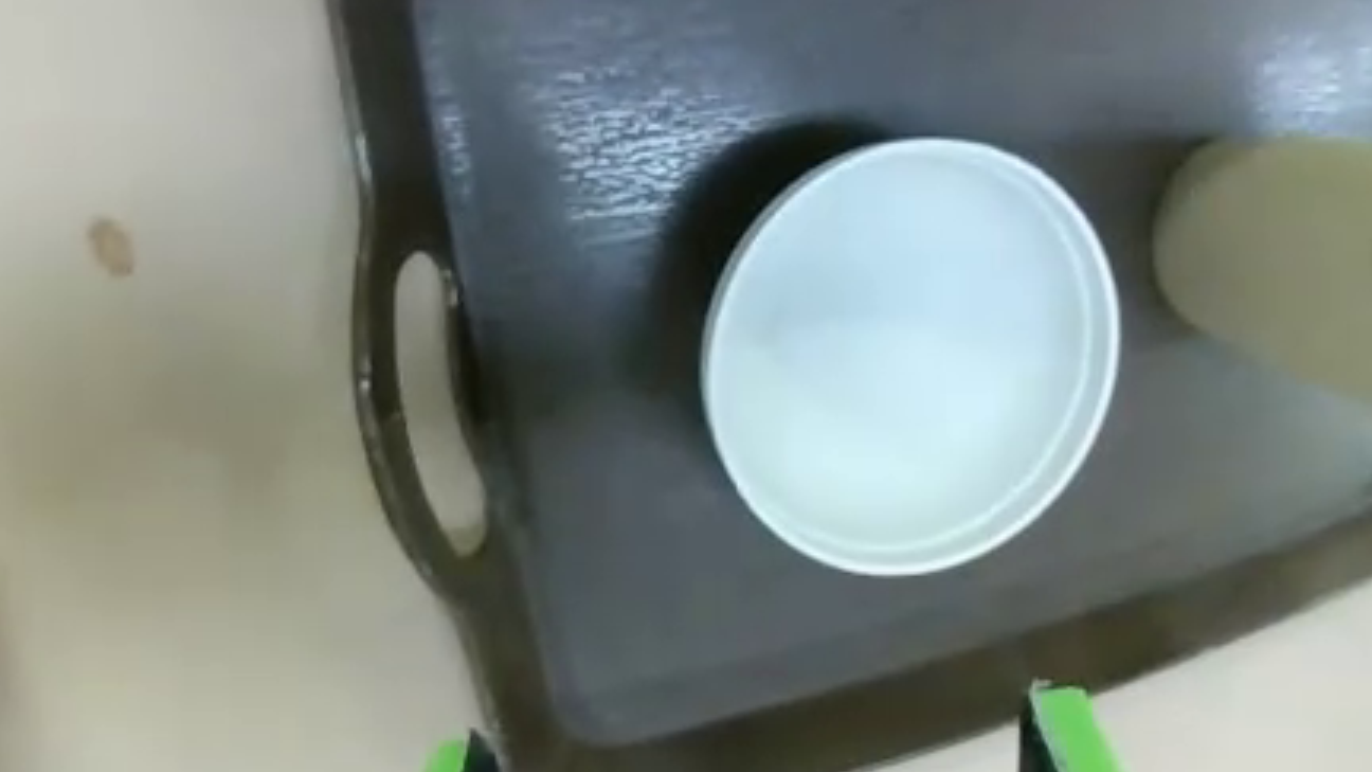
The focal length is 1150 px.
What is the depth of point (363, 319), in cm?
30.8
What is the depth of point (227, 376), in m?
0.300
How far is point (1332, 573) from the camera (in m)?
0.406
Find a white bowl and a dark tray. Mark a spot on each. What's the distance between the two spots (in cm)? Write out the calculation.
White bowl: pixel (909, 354), depth: about 33.0 cm
Dark tray: pixel (611, 27), depth: about 30.9 cm
Gap across the image: about 12.5 cm
Depth gap = 33.0 - 30.9 = 2.1 cm
Total distance = sqrt(gap across the image^2 + depth gap^2) = sqrt(12.5^2 + 2.1^2) = 12.7 cm
